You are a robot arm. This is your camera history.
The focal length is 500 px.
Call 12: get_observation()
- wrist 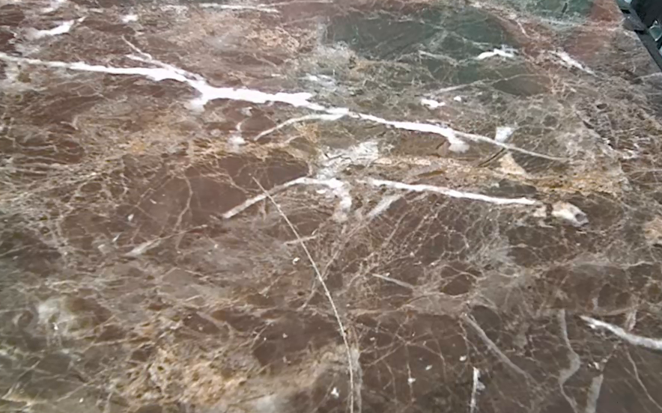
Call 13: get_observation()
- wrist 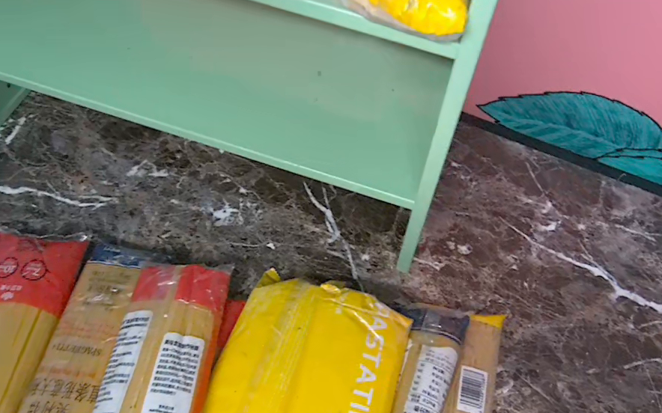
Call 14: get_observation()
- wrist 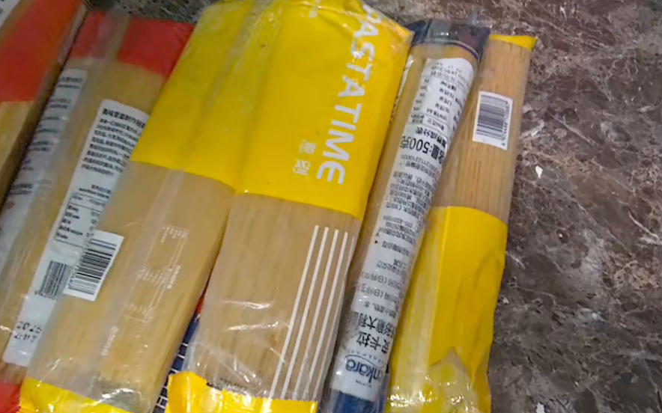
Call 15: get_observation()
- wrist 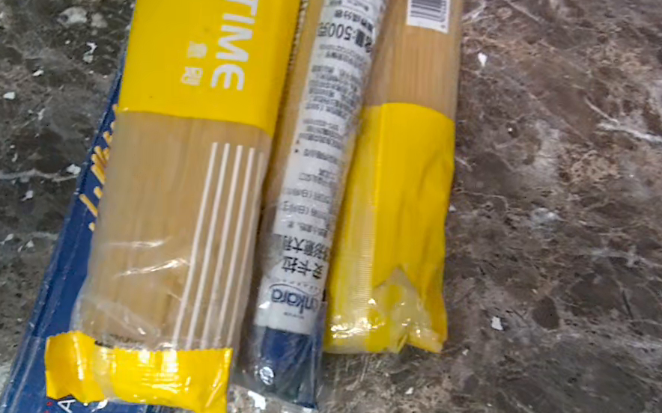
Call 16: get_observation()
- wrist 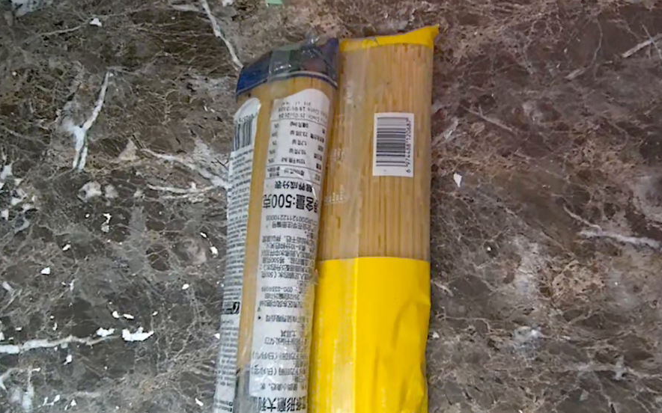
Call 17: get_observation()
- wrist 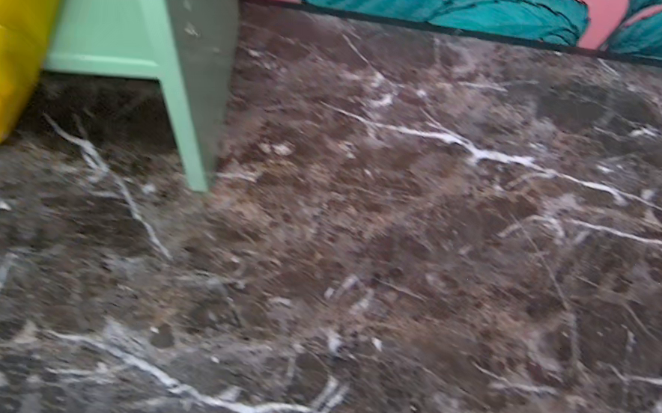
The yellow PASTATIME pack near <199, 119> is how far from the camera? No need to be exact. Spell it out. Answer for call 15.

Twenty-five centimetres.

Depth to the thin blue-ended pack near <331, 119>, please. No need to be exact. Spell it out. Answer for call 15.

Twenty-six centimetres.

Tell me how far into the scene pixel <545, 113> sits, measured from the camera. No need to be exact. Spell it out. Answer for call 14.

Thirty-eight centimetres.

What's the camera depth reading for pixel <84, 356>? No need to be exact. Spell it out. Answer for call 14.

Twenty-eight centimetres.

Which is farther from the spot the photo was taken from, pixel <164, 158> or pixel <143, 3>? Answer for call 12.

Pixel <143, 3>.

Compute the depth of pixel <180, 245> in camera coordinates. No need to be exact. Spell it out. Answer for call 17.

Thirty-eight centimetres.

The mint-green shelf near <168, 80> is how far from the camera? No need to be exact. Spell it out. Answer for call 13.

Forty-nine centimetres.

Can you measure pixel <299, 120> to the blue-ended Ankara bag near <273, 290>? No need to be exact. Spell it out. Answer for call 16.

Nine centimetres.

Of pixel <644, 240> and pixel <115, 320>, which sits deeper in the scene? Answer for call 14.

Pixel <644, 240>.

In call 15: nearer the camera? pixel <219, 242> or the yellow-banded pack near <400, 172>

Pixel <219, 242>.

